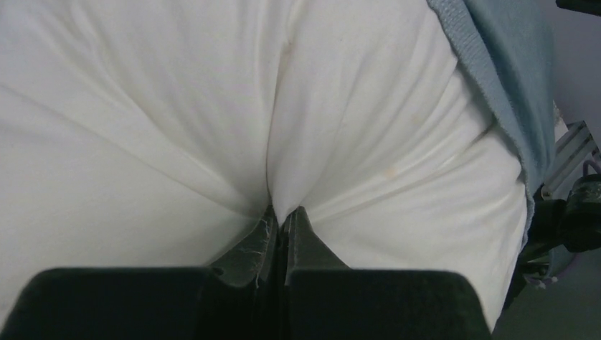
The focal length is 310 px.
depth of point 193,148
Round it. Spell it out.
Fifteen centimetres
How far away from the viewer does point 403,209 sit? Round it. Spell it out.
Seventeen centimetres
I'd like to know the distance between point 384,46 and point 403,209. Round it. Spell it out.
Nine centimetres
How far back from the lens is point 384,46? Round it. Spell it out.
Sixteen centimetres
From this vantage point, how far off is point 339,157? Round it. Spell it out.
Fifteen centimetres
